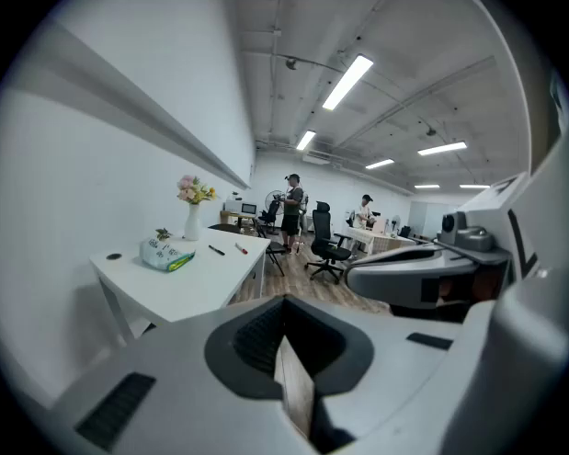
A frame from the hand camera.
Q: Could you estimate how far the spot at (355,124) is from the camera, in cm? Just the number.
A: 284.6
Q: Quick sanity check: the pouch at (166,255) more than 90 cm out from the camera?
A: no
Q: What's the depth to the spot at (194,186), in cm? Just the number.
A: 57.5
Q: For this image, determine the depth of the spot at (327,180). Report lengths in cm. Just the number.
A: 504.4
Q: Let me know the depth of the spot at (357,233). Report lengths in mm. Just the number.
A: 2399
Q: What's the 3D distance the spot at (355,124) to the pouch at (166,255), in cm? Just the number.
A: 429.1
